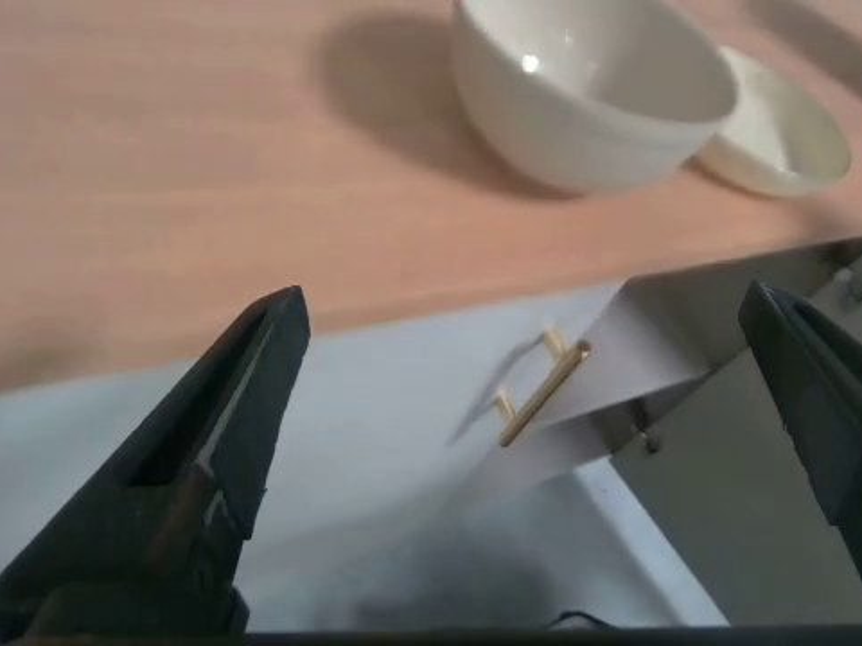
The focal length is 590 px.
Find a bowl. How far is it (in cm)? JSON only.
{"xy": [597, 79], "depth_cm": 34.4}
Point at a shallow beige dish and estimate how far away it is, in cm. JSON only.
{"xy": [756, 162], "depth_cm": 34.5}
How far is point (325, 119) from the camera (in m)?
0.271
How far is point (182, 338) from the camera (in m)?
0.181
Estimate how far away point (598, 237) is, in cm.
28.6
